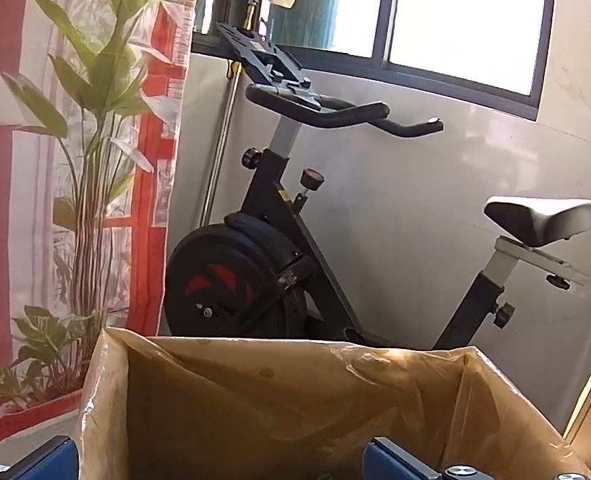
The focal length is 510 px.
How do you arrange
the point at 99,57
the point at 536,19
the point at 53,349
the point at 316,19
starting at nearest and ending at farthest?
the point at 99,57, the point at 53,349, the point at 536,19, the point at 316,19

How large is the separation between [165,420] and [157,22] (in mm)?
778

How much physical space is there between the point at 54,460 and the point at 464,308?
0.994 m

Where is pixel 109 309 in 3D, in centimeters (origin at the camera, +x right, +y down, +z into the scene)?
(-38.2, 13.7, 98.7)

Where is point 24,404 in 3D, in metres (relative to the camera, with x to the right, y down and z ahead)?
(-0.516, 0.305, 0.834)

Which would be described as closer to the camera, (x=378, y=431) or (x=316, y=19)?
(x=378, y=431)

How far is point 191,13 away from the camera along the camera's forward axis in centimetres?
93.7

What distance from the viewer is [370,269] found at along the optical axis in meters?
1.417

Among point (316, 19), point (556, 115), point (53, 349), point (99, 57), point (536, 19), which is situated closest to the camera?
point (99, 57)

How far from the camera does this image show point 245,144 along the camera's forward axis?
62.61 inches

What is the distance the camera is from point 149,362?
338mm

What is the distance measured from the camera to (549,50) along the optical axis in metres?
1.081

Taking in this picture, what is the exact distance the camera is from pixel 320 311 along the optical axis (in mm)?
1201

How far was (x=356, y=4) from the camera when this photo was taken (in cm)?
149.8

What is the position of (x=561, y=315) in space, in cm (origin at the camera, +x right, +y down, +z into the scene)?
(66.5, 15.7, 112.8)

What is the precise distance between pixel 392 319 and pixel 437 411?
3.317 ft

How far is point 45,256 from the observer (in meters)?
0.818

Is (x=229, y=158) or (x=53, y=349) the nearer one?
(x=53, y=349)

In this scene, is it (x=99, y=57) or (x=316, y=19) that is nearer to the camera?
(x=99, y=57)

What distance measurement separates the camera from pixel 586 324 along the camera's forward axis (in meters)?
1.088

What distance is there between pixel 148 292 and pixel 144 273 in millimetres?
50

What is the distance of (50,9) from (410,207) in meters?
0.981

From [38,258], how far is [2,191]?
0.150 meters
